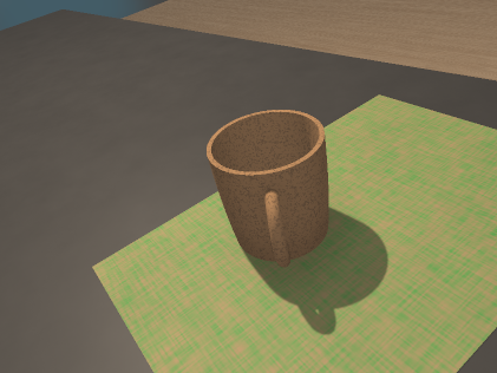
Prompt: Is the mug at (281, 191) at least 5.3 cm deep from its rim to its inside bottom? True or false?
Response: True.

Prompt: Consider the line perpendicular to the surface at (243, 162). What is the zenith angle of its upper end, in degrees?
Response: 88

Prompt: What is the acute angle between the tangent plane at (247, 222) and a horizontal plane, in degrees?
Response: 87

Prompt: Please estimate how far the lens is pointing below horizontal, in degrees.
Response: 37

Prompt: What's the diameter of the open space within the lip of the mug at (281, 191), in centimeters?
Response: 8.5

